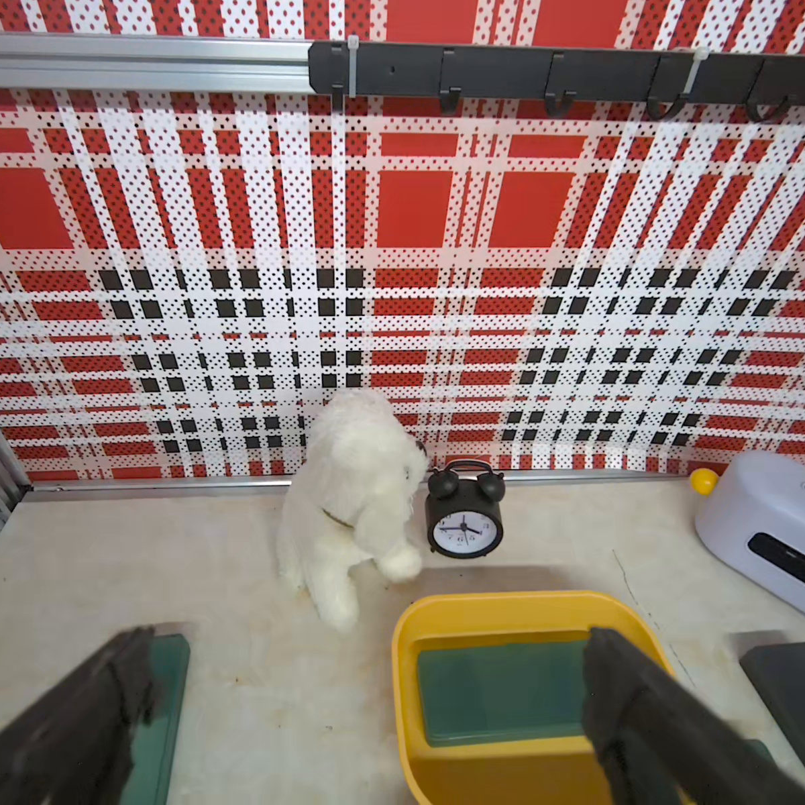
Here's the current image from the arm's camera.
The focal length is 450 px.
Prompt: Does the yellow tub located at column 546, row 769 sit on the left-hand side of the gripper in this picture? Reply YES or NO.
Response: NO

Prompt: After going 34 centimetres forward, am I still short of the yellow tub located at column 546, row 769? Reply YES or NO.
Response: NO

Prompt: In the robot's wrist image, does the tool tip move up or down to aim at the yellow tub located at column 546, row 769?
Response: down

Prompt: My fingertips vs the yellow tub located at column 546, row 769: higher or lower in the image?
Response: higher

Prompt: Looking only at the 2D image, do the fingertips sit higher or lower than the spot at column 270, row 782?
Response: higher

